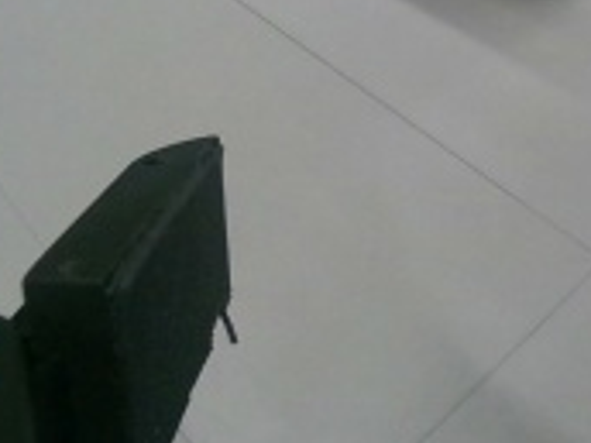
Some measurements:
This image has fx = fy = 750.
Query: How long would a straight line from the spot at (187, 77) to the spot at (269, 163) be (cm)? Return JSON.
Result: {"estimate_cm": 4.7}
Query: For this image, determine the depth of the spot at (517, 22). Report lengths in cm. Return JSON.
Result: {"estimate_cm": 21.6}
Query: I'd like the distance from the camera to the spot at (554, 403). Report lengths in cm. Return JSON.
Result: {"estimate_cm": 15.1}
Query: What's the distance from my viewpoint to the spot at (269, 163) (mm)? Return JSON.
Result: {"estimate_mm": 205}
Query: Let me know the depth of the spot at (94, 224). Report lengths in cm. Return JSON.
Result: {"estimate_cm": 8.0}
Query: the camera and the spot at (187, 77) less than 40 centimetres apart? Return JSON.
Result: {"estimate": true}
